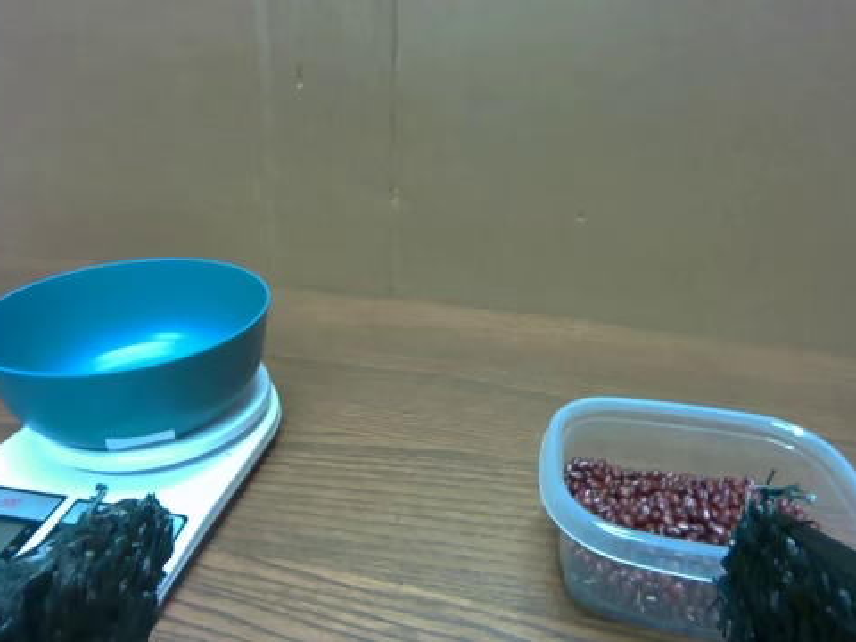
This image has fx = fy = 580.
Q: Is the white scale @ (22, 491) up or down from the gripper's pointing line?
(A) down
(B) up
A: A
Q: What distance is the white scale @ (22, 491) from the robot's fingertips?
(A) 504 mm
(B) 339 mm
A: B
